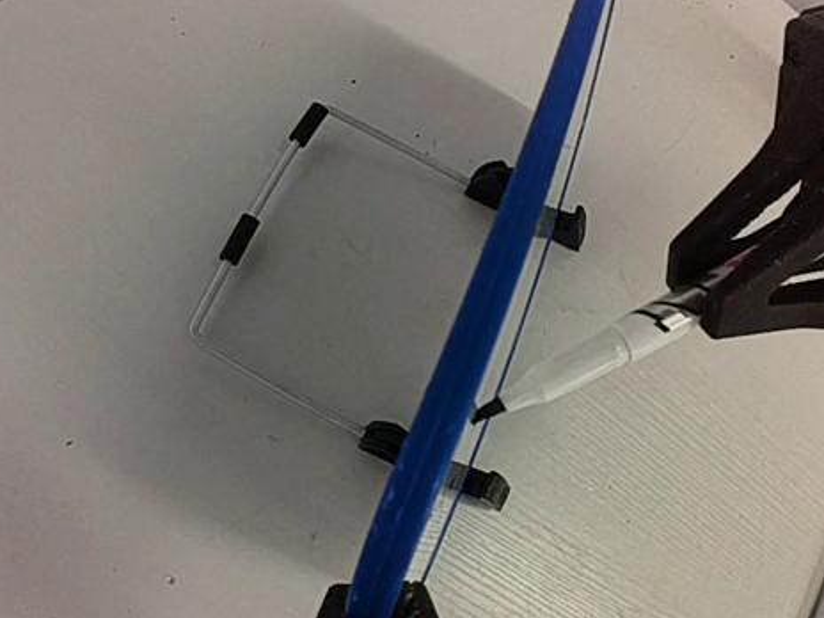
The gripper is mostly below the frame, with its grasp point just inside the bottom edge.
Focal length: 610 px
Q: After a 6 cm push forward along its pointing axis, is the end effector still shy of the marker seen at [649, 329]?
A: No.
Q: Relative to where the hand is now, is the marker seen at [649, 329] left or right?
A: Right.
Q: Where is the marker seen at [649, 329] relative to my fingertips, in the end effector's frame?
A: Right 5.7 cm / up 2.9 cm / forward 4.4 cm.
